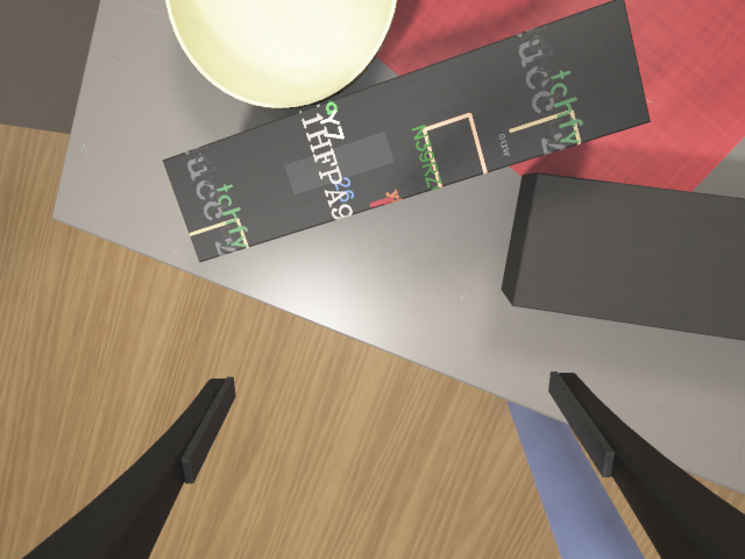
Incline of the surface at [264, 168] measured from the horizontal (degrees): 0 deg
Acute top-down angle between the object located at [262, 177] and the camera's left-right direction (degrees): 17 deg
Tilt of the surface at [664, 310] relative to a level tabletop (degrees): 0 deg
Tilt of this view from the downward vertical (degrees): 13 deg
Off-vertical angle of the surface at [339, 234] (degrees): 90 deg
